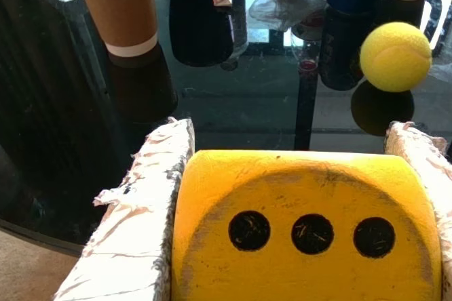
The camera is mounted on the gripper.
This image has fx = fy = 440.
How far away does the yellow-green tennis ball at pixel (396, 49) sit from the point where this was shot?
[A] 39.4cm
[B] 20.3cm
A
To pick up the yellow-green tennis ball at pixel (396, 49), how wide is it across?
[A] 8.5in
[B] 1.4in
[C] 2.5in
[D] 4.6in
C
